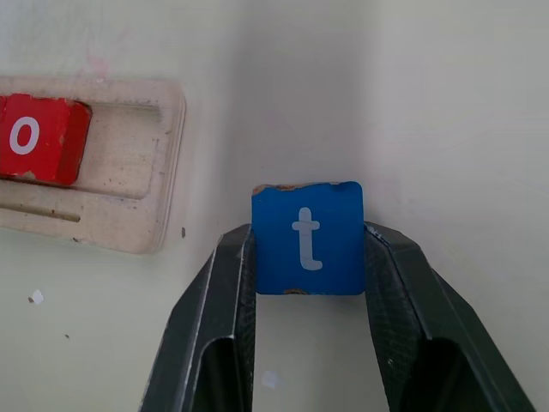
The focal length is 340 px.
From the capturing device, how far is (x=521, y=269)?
9.3 cm

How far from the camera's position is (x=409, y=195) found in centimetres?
10.2

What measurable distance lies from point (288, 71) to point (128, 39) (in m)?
0.065

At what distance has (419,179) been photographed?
3.97 inches

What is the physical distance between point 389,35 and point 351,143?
0.036 metres

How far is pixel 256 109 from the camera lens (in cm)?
11.4

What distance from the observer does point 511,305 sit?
92 mm

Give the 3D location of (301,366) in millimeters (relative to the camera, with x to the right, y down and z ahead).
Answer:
(9, 47, 99)

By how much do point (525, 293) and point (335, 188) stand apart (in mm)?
59

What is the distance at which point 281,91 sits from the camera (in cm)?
11.2

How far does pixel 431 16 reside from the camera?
10.4 cm

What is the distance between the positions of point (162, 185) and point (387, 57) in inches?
3.28

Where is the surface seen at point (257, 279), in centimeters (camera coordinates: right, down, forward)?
(-0.3, 2.1, 9.4)

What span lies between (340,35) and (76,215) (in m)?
0.111

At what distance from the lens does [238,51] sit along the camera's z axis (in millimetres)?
117

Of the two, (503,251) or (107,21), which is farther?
(107,21)

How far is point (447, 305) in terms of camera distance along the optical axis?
0.204ft

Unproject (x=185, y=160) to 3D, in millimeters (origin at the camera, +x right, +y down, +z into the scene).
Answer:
(-29, -16, 119)
